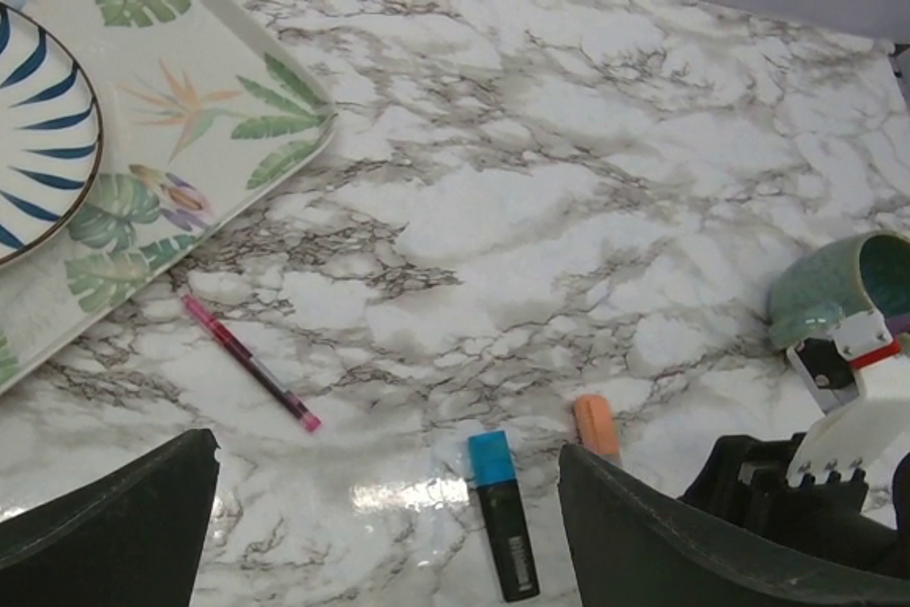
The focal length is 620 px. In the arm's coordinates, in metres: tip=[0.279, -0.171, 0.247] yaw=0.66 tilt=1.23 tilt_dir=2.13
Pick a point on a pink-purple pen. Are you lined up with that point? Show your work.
Pink-purple pen: pixel (193, 306)
Going straight down, the gripper lands at: (284, 547)
Gap right in the picture ≈ -0.066 m
Gap up in the picture ≈ 0.140 m
Picture right, in the arm's axes = (cos(yaw), sin(yaw)) = (cos(0.66), sin(0.66)) = (0.790, 0.613)
Picture up, in the arm's axes = (-sin(yaw), cos(yaw)) = (-0.613, 0.790)
Move = gap right × picture right + gap up × picture up = -0.066 × (0.790, 0.613) + 0.140 × (-0.613, 0.790) = (-0.138, 0.070) m
New position = tip + move = (0.279, -0.171) + (-0.138, 0.070) = (0.141, -0.101) m
Length of the move = √((-0.138)² + 0.070²) = 0.155 m
Lined up (within 0.02 m)? 0.155 ≥ 0.02, so no
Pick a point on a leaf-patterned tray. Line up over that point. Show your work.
Leaf-patterned tray: pixel (213, 117)
Going straight down, the gripper lands at: (284, 547)
Gap right in the picture ≈ -0.069 m
Gap up in the picture ≈ 0.283 m
Picture right, in the arm's axes = (cos(yaw), sin(yaw)) = (cos(0.66), sin(0.66)) = (0.790, 0.613)
Picture up, in the arm's axes = (-sin(yaw), cos(yaw)) = (-0.613, 0.790)
Move = gap right × picture right + gap up × picture up = -0.069 × (0.790, 0.613) + 0.283 × (-0.613, 0.790) = (-0.228, 0.181) m
New position = tip + move = (0.279, -0.171) + (-0.228, 0.181) = (0.051, 0.010) m
Length of the move = √((-0.228)² + 0.181²) = 0.291 m
Lined up to begin with (within 0.02 m)? 0.291 ≥ 0.02, so no
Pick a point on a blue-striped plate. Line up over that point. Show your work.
Blue-striped plate: pixel (0, 119)
Going straight down, the gripper lands at: (284, 547)
Gap right in the picture ≈ -0.188 m
Gap up in the picture ≈ 0.242 m
Picture right, in the arm's axes = (cos(yaw), sin(yaw)) = (cos(0.66), sin(0.66)) = (0.790, 0.613)
Picture up, in the arm's axes = (-sin(yaw), cos(yaw)) = (-0.613, 0.790)
Move = gap right × picture right + gap up × picture up = -0.188 × (0.790, 0.613) + 0.242 × (-0.613, 0.790) = (-0.297, 0.076) m
New position = tip + move = (0.279, -0.171) + (-0.297, 0.076) = (-0.018, -0.095) m
Length of the move = √((-0.297)² + 0.076²) = 0.307 m
Lined up to begin with (within 0.02 m)? 0.307 ≥ 0.02, so no
